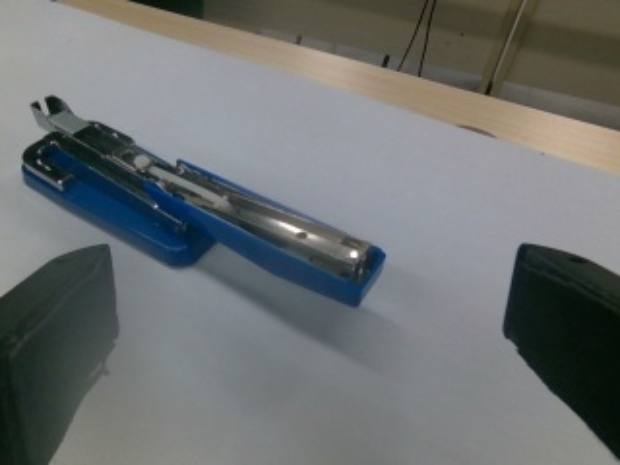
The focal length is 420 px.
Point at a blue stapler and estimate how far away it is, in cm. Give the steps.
Pixel: (175, 208)
Endpoints: (170, 264), (212, 175)
Size in the image = √((212 − 170)² + (264 − 175)²) = 98 px
Real size ≈ 4.7 cm
Distance = focal length × real size ÷ size in the image = 420 × 4.7 ÷ 98 = 20.1 cm
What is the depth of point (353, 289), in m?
0.153
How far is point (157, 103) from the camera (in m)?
0.311
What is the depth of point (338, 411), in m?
0.154
